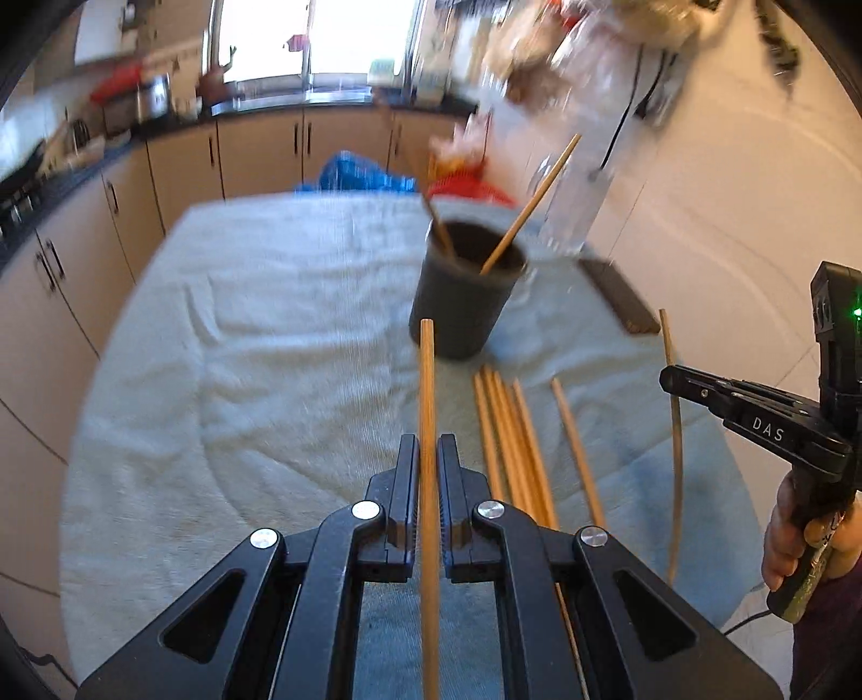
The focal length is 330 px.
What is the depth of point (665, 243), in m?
0.487
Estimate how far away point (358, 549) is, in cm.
6.9
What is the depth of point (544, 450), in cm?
25.2
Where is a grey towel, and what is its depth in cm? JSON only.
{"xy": [258, 335], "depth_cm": 27.3}
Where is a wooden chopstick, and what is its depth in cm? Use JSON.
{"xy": [425, 386], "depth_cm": 14.4}
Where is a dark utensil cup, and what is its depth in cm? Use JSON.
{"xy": [463, 300], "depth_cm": 24.3}
